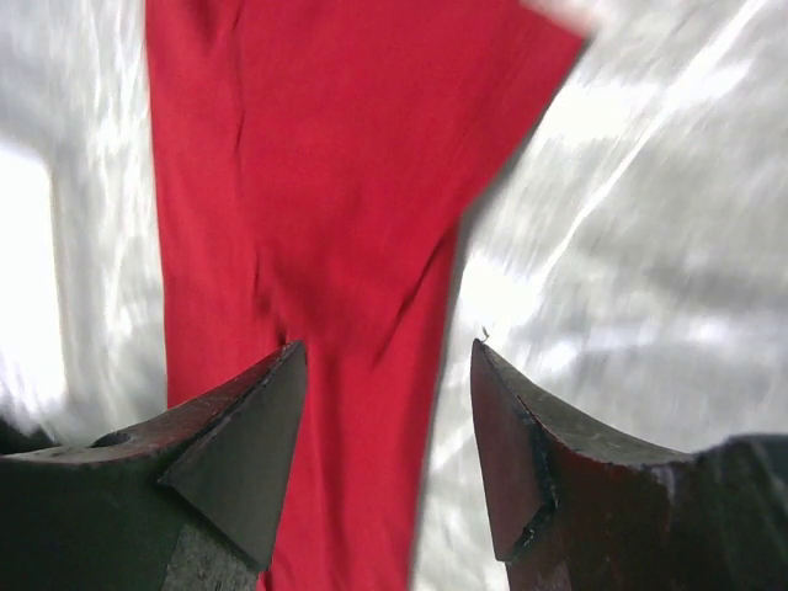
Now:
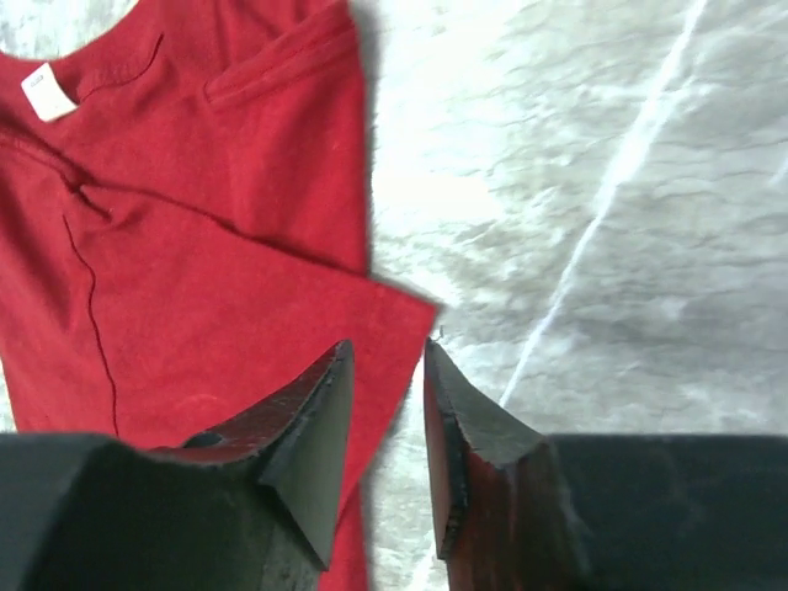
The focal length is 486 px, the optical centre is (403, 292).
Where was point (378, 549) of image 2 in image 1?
[460, 307]
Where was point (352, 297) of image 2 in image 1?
[499, 20]
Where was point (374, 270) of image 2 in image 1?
out of view
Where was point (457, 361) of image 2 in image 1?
[595, 103]
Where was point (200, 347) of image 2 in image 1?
[331, 78]
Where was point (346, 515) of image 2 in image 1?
[439, 260]
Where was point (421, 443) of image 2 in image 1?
[532, 196]
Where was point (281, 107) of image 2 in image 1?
out of view
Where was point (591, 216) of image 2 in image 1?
out of view
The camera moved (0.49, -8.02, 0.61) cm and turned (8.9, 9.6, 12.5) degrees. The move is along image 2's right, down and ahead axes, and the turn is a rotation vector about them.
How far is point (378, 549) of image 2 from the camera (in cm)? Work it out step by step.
Match in image 1: (460, 307)
Lens distortion: small
Without the rotation = (460, 307) rotated by (-8.9, -9.6, -12.5) degrees = (389, 379)
Shift in y = 379 - 549 = -170 px
Pixels from centre = 379 - 292 = 87 px
Depth = (focal length × move down - pixels from centre × move ahead) / shift = (486 × (-8.02) - 87 × 0.61) / (-170) = (-3897.72 - 53.07) / (-170) = -3950.79 / (-170) = 23.2 cm
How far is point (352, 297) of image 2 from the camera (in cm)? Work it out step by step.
Match in image 1: (499, 20)
Lens distortion: small
Without the rotation = (499, 20) rotated by (-8.9, -9.6, -12.5) degrees = (365, 109)
Shift in y = 109 - 297 = -188 px
Pixels from centre = 109 - 292 = -183 px
Depth = (focal length × move down - pixels from centre × move ahead) / shift = (486 × (-8.02) - (-183) × 0.61) / (-188) = (-3897.72 - (-111.63)) / (-188) = -3786.09 / (-188) = 20.1 cm
